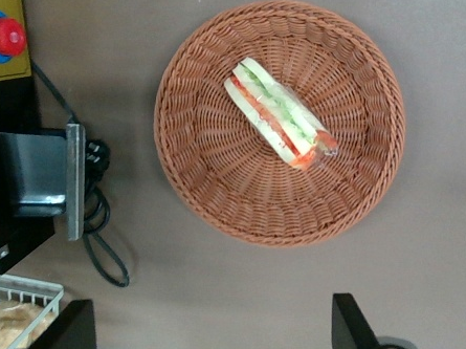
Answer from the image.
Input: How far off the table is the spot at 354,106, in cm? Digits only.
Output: 1.7
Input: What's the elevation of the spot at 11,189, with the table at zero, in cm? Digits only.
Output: 8.0
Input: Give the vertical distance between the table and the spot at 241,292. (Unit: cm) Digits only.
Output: 0.0
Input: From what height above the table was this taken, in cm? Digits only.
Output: 51.6
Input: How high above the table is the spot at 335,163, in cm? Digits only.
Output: 1.7
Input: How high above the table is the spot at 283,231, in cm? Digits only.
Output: 4.7
